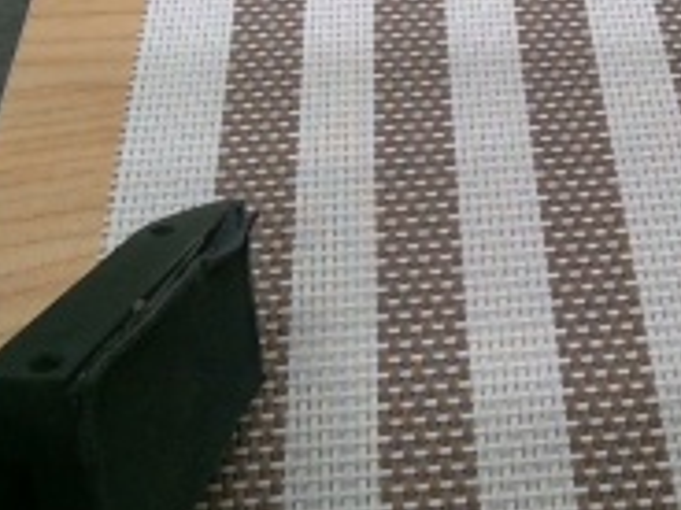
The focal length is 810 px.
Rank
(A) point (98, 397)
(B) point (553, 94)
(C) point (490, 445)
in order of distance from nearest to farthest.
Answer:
1. (A) point (98, 397)
2. (C) point (490, 445)
3. (B) point (553, 94)

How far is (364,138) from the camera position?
4.66 inches

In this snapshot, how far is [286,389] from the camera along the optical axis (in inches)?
4.10

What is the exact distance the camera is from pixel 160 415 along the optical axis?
0.075m

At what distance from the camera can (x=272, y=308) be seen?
109mm

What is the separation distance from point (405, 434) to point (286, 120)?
1.98 inches

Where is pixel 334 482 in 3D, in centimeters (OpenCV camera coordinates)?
(0.0, 2.6, 9.8)

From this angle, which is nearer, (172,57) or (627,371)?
(627,371)

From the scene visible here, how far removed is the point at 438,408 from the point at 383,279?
1.9 cm

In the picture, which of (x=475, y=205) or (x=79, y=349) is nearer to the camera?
(x=79, y=349)

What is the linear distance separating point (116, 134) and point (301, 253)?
0.036 meters

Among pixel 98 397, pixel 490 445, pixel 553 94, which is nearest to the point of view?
pixel 98 397

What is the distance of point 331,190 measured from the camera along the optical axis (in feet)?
0.379

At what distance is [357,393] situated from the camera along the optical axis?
102 millimetres

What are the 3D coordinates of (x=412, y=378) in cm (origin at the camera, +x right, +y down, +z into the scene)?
(0.9, 1.5, 10.2)

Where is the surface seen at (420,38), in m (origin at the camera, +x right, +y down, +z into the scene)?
(0.013, -0.034, 0.125)

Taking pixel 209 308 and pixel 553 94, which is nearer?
pixel 209 308

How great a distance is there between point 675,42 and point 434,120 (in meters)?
0.040

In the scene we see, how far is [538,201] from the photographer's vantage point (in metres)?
0.109

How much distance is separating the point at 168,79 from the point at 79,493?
0.251ft

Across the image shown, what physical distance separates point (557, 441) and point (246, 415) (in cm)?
3.8

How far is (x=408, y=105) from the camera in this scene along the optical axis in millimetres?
120

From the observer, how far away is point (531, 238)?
4.19 inches
